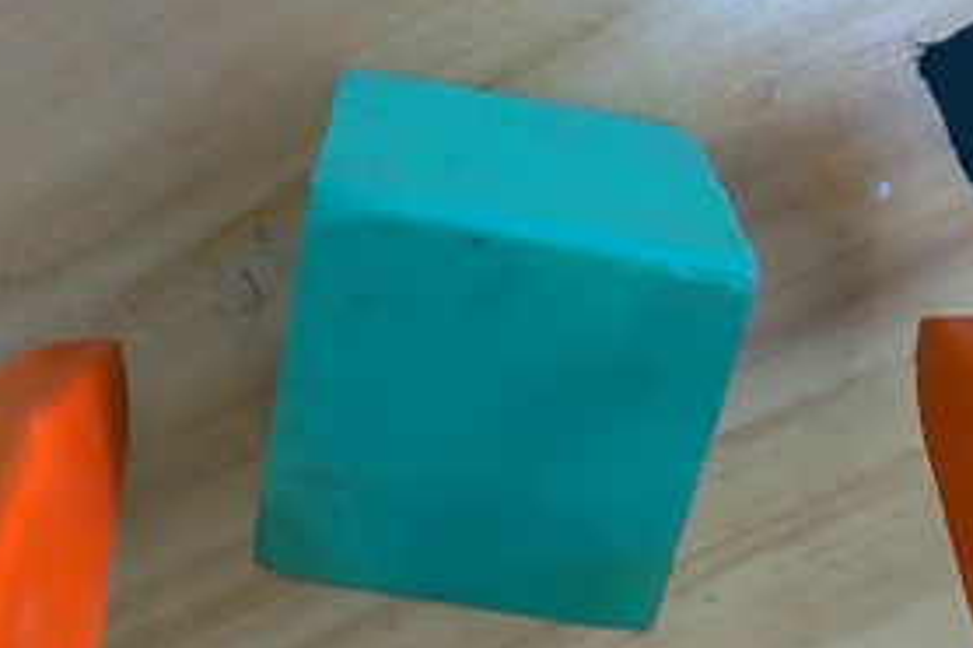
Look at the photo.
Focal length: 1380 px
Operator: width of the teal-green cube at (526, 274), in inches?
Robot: approximately 1.5 inches
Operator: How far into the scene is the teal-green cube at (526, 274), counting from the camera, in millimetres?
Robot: approximately 119 millimetres
